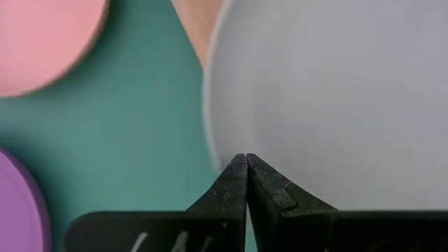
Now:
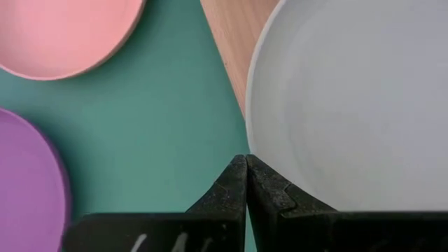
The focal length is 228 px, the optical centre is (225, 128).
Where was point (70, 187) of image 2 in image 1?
[49, 210]
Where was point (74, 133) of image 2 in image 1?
[48, 150]
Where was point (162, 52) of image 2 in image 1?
[135, 54]
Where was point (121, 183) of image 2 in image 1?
[104, 199]
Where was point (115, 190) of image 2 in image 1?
[98, 207]
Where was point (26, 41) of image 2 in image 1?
out of view
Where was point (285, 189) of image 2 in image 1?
on the gripper
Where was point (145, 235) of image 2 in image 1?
on the gripper
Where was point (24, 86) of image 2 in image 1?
out of view
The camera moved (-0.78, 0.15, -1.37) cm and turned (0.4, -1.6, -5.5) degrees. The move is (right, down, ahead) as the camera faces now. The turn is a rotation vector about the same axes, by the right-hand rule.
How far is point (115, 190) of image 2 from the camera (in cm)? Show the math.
Same point in image 1: (98, 207)
Lens distortion: small
Without the rotation = (98, 207) rotated by (-0.4, 1.6, 5.5) degrees = (99, 195)
Parallax in x = 99 - 115 = -16 px
Pixels from centre = 99 - 225 = -126 px
Depth = (focal length · move right - pixels from centre · move ahead) / parallax = (228 · (-0.78) - (-126) · (-1.37)) / (-16) = (-177.84 - 172.62) / (-16) = -350.46 / (-16) = 21.9 cm
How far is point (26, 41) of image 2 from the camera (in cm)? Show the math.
Same point in image 1: out of view, so can't triangulate
Estimated depth ≈ 23.2 cm
